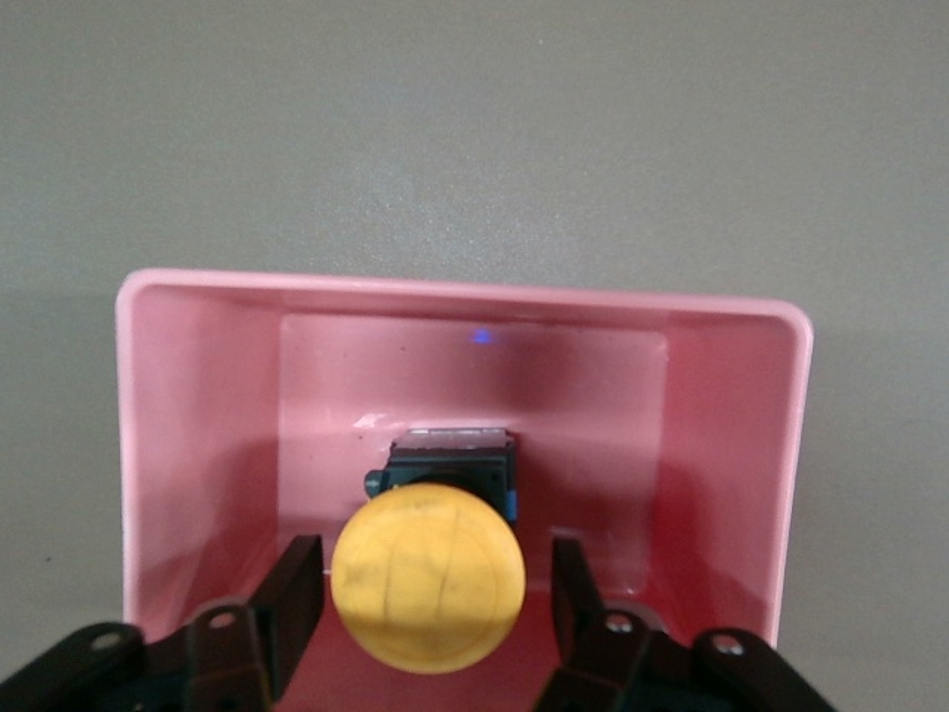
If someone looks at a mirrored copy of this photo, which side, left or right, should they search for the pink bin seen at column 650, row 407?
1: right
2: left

2

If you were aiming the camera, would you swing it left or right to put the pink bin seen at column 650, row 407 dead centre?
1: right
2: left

1

